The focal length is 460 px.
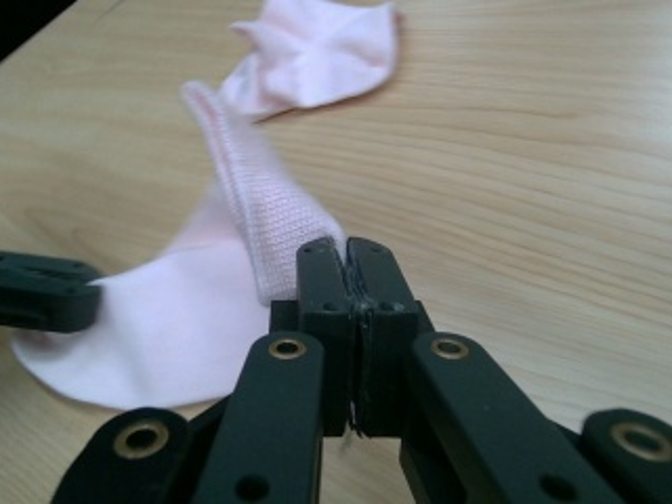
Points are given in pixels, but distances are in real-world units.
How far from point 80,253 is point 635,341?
230mm

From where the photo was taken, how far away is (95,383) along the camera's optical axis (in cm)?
16.8

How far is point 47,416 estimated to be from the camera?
169mm

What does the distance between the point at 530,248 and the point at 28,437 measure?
0.651ft

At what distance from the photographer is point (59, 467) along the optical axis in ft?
0.512

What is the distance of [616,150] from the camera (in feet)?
0.583

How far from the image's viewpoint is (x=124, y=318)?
17.3 cm

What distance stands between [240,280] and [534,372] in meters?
0.102

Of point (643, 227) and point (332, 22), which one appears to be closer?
point (643, 227)

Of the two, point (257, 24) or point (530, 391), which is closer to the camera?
point (530, 391)

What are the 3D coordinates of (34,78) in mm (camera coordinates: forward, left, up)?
(360, 250, 144)

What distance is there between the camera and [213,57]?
0.985 ft

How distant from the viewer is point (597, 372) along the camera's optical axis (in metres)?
0.135

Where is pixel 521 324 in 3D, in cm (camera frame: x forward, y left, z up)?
(14.8, -5.8, -2.3)

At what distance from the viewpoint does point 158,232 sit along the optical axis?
21.4 cm

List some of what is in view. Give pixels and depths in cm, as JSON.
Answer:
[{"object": "ribbed cuff", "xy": [265, 211], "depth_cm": 13.7}]

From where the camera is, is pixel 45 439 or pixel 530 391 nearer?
pixel 530 391

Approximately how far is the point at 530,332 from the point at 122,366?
0.473 feet
